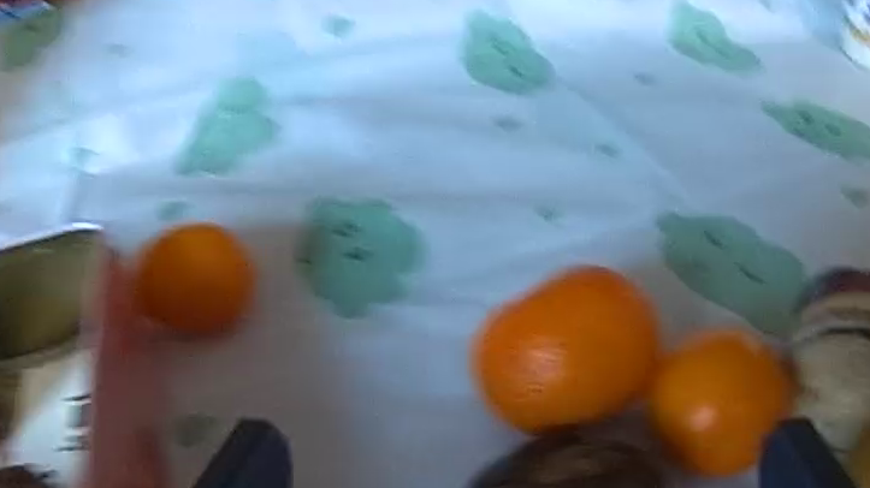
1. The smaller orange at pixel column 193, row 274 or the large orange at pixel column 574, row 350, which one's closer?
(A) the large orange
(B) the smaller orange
(A)
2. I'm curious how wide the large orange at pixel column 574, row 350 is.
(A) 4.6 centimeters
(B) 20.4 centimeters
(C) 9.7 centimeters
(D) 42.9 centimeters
(A)
